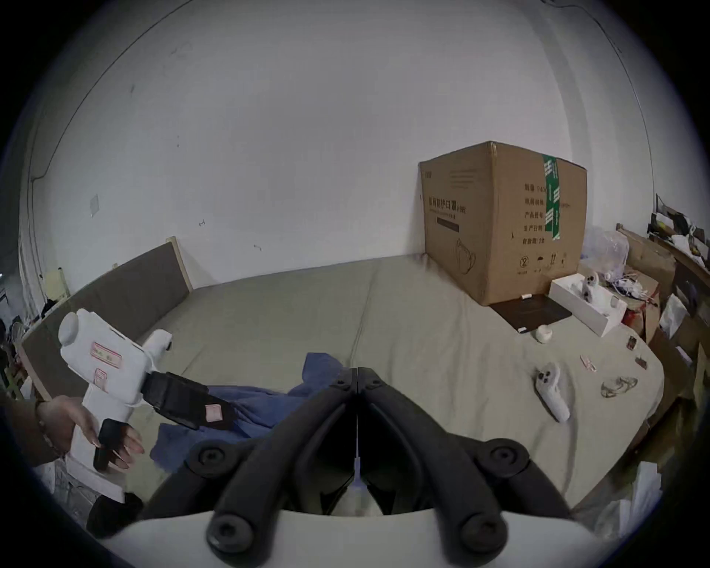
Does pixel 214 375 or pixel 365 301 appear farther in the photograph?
pixel 365 301

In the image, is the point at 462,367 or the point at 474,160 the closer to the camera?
the point at 462,367

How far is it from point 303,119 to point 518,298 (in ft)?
3.995

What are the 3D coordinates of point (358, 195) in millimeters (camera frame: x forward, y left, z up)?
(1000, -17, 449)

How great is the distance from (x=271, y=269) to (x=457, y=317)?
3.217 feet

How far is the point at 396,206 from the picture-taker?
3.379 feet

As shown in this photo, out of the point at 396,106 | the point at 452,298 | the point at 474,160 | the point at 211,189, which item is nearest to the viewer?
the point at 474,160

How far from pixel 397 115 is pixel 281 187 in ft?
2.320

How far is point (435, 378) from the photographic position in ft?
1.251

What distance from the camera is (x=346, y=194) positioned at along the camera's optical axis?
99.5 centimetres

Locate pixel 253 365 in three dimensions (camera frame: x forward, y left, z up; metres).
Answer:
(0.476, 0.262, -0.207)

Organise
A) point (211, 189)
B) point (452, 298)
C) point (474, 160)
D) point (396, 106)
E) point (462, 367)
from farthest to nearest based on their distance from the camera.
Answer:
1. point (211, 189)
2. point (396, 106)
3. point (452, 298)
4. point (474, 160)
5. point (462, 367)

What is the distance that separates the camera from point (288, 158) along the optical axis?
2.968ft

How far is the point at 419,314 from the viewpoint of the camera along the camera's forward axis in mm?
597

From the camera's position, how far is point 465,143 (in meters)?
0.873

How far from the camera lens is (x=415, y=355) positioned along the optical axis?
0.448 metres

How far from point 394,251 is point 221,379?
3.227 ft

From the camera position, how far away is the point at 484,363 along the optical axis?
386 millimetres

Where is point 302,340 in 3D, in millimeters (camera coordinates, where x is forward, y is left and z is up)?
(554, 144, -155)

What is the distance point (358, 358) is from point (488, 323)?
0.371 m

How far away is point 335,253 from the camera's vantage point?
111.8 centimetres

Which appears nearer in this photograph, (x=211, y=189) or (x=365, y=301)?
(x=365, y=301)

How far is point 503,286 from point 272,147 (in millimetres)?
1174
